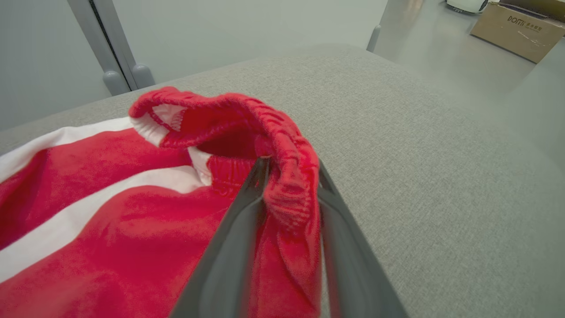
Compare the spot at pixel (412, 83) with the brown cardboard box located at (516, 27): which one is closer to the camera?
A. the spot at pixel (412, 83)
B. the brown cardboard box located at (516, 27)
A. the spot at pixel (412, 83)
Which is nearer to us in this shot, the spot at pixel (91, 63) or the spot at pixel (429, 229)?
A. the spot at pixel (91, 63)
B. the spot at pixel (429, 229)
B. the spot at pixel (429, 229)
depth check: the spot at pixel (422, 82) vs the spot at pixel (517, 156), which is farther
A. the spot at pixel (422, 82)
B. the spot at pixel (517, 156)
A. the spot at pixel (422, 82)
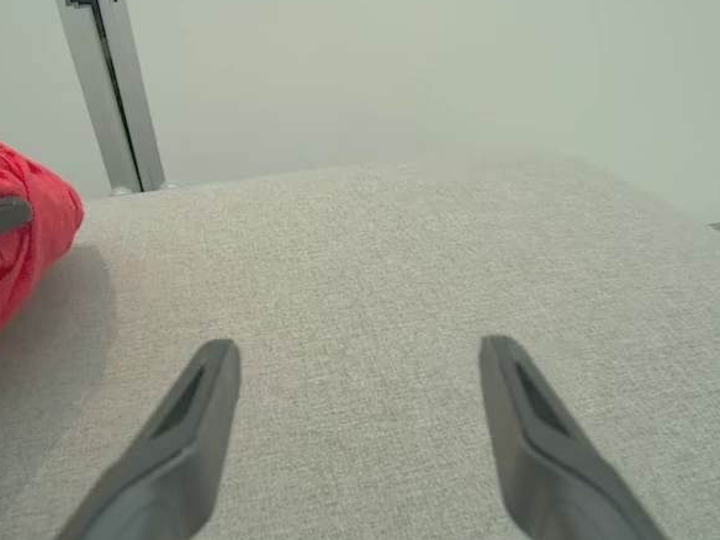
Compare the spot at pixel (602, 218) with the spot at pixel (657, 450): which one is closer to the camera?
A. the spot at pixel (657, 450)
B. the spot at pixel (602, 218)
A. the spot at pixel (657, 450)
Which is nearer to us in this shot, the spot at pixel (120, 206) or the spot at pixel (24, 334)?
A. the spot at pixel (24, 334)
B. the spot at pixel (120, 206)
A. the spot at pixel (24, 334)
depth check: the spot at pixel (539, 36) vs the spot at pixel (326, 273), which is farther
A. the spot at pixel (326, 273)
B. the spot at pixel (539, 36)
B. the spot at pixel (539, 36)
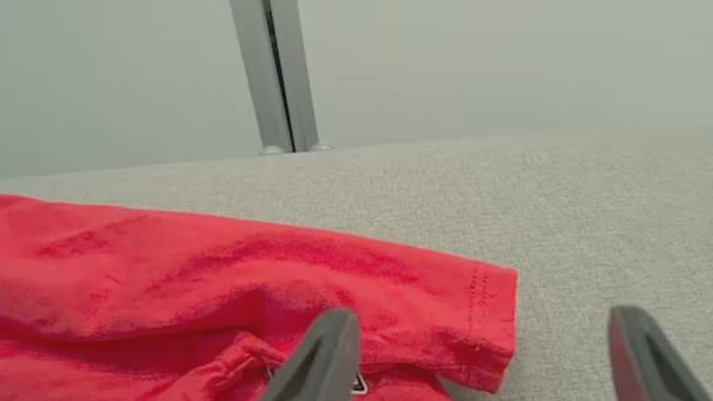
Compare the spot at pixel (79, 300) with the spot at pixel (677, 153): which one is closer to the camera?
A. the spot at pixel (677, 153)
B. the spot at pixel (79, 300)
B. the spot at pixel (79, 300)
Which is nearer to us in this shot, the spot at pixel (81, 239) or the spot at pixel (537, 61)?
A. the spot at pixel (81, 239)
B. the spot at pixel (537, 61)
A. the spot at pixel (81, 239)
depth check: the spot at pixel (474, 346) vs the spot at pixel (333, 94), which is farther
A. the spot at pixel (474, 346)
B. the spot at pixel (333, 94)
B. the spot at pixel (333, 94)
